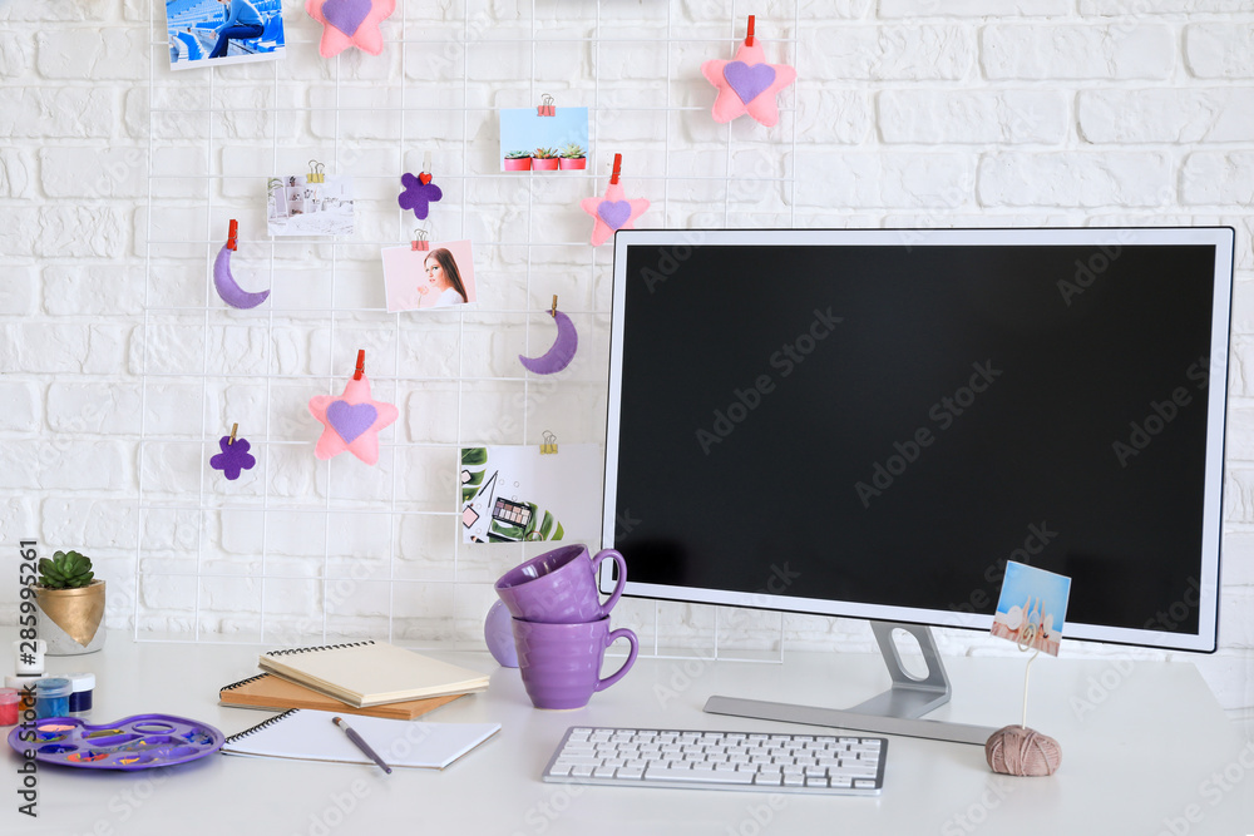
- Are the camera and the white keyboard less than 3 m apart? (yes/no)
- yes
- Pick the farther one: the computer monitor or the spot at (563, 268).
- Between the computer monitor and the spot at (563, 268), the one lying at greater depth is the spot at (563, 268).
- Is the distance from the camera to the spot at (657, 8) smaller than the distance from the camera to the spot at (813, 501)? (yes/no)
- no
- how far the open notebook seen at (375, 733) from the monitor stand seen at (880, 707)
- Between the open notebook seen at (375, 733) and the monitor stand seen at (880, 707), the distance is 0.46 m.
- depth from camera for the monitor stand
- By my estimate, the monitor stand is 1.39 m from the camera.
